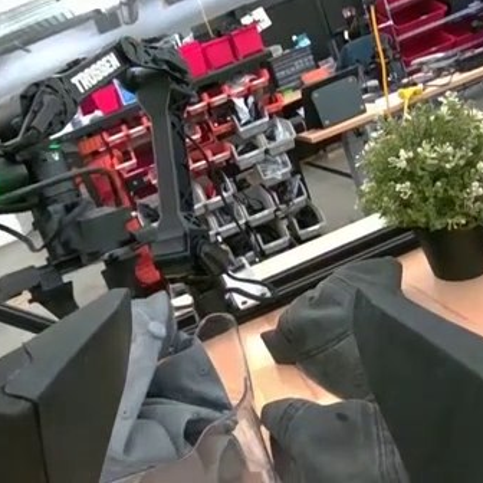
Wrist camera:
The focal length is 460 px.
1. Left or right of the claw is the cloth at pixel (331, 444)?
Right.
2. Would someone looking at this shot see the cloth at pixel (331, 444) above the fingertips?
Nope.
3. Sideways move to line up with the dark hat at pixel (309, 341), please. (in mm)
Right 115 millimeters.
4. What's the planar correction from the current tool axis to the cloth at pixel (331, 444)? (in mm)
Right 92 millimeters and down 219 millimeters.
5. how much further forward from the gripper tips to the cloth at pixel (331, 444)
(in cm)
17.0 centimeters.
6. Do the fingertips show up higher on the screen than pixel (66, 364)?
Yep.
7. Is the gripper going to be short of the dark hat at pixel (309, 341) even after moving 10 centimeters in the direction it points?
Yep.
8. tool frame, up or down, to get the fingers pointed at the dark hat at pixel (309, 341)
Down.
